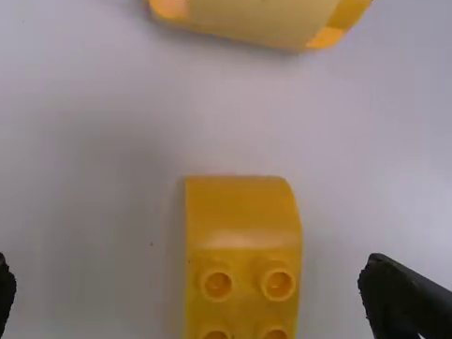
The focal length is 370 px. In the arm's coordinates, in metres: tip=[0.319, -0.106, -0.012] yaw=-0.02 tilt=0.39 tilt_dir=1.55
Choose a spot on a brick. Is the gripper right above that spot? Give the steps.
Brick: pixel (243, 237)
Where the gripper would land: (184, 274)
Offset right in the image ≈ 0.016 m
Offset up in the image ≈ 0.009 m
Image right, in the arm's axes = (cos(yaw), sin(yaw)) = (cos(-0.02), sin(-0.02)) = (1.000, -0.020)
Image up, in the arm's axes = (-sin(yaw), cos(yaw)) = (0.020, 1.000)
Move = offset right · image right + offset up · image up = 0.016 · (1.000, -0.020) + 0.009 · (0.020, 1.000) = (0.016, 0.009) m
Goal = tip + move = (0.319, -0.106) + (0.016, 0.009) = (0.335, -0.097) m
Length of the move = √(0.016² + 0.009²) = 0.018 m
Lined up (within 0.02 m)? 0.018 < 0.02, so yes
